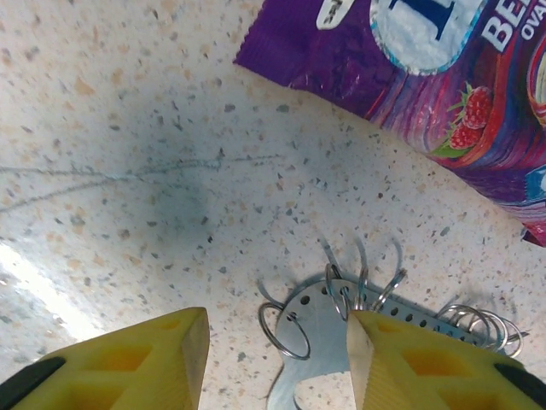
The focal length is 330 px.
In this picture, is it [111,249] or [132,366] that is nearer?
[132,366]

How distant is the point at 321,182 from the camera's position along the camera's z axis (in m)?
0.13

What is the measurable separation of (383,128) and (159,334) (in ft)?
0.31

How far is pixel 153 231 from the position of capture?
111 mm

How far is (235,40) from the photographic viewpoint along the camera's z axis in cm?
10.6

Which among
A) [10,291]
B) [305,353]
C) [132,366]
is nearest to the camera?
[132,366]

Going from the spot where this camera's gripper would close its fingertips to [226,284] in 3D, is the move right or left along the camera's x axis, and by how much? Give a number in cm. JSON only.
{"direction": "left", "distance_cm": 1.9}

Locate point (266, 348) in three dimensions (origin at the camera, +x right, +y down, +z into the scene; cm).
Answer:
(-0.3, 5.9, 13.5)

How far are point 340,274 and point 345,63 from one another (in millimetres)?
81

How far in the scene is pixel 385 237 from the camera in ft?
0.46

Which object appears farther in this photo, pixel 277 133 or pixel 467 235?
pixel 467 235

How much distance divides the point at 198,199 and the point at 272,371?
0.263 ft

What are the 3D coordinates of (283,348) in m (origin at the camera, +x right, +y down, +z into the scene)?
(0.004, 0.059, 0.137)

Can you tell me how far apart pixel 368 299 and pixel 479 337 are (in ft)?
0.26

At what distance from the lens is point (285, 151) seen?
11.9 cm

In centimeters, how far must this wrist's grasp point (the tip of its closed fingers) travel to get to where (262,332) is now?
4.4

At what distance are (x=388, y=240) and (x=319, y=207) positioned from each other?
38 millimetres

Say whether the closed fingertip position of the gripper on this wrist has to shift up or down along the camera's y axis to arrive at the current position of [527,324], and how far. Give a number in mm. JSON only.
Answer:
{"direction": "down", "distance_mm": 34}

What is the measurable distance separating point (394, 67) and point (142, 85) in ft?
0.25

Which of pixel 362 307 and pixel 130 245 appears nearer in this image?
pixel 130 245

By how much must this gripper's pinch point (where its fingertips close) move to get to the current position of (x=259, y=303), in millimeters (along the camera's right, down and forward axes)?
(-6, 4, 36)

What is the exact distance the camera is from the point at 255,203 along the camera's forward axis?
0.394 ft

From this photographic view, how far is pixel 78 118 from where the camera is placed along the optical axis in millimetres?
97

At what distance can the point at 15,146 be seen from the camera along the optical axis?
9.4 cm

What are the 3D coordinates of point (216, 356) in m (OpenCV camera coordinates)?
(-0.022, 0.059, 0.129)

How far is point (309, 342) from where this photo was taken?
139 millimetres

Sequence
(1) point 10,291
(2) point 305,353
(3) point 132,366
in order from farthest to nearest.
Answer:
(2) point 305,353
(1) point 10,291
(3) point 132,366
